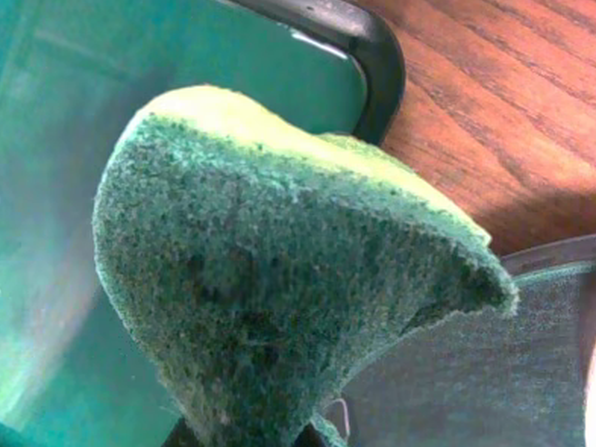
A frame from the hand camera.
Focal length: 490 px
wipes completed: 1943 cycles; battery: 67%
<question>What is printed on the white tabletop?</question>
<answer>The tabletop isn't white; it is brown wood with a visible grain, and no print can be seen on it.</answer>
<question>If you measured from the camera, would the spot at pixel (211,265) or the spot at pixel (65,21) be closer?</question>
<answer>The spot at pixel (211,265)</answer>
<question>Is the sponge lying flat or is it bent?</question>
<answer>Bent and squeezed</answer>
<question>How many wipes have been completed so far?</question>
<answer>1943 cycles</answer>
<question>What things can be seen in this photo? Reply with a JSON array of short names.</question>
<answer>["green and yellow sponge", "green tray with a dark rim", "dark grey item with a rim", "brown wooden surface"]</answer>
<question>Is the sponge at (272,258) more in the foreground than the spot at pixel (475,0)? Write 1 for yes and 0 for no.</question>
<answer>1</answer>
